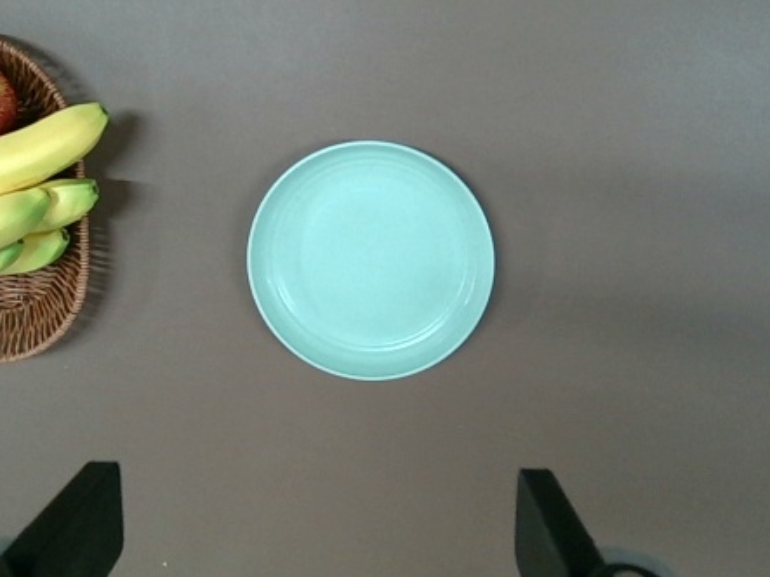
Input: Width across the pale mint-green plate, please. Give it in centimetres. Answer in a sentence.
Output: Width-wise, the pale mint-green plate comes in at 19.8 cm.
